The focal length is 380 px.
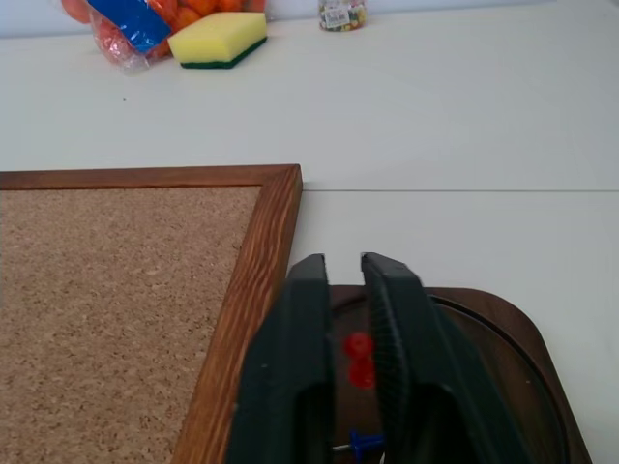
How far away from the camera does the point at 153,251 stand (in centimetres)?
17.4

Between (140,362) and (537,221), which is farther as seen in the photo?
(537,221)

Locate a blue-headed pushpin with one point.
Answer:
(366, 445)

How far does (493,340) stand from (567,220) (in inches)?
3.46

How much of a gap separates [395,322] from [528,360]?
80 millimetres

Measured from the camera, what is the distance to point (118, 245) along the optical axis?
0.589ft

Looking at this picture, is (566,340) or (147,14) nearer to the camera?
(566,340)

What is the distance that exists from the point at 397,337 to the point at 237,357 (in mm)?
79

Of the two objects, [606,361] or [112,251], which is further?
[112,251]

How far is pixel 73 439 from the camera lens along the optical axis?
115 mm

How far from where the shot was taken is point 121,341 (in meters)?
0.139

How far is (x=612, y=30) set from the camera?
1.134 feet

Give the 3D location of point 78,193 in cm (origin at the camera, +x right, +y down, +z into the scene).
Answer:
(-12.9, -2.2, 21.5)

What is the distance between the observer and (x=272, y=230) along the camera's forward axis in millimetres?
174

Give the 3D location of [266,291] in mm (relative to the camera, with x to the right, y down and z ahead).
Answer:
(-15, 23, 149)

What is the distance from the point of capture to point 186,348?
135 millimetres

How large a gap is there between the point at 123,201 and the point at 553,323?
207 mm

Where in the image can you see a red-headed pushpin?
(360, 360)

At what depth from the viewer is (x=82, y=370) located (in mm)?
132
